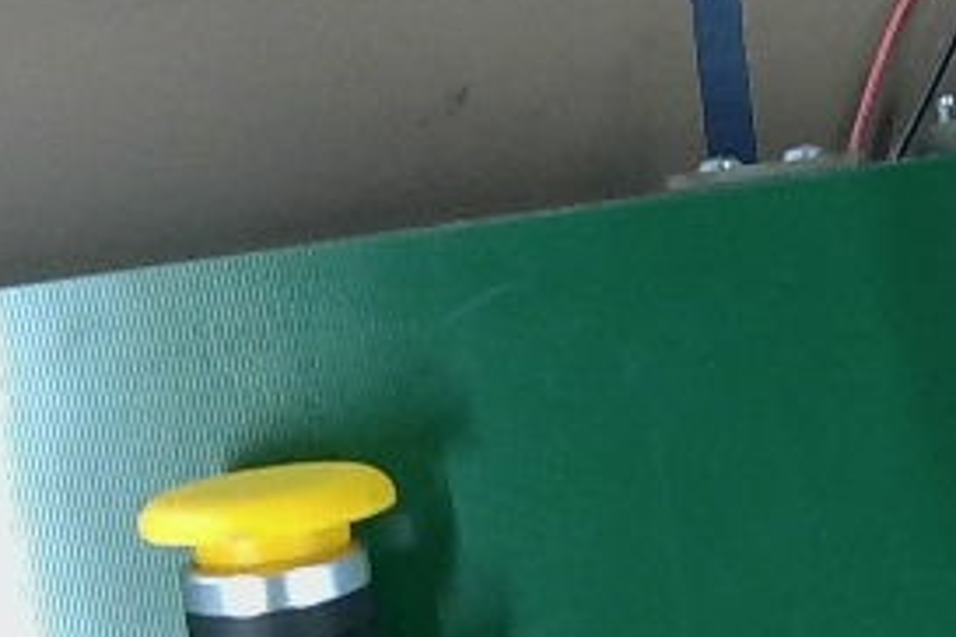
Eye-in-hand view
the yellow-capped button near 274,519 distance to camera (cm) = 26
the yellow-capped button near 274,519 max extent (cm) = 4
